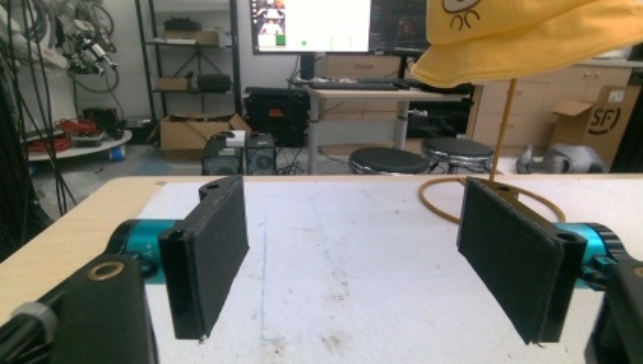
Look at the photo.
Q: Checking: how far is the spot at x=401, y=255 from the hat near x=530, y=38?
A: Straight line: 20.5 cm.
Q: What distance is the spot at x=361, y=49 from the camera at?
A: The spot at x=361, y=49 sits about 173.5 cm away.
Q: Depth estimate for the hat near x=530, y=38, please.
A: I'd estimate 26.1 cm.
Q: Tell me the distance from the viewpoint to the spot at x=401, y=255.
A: The camera is 28.6 cm from the spot at x=401, y=255.
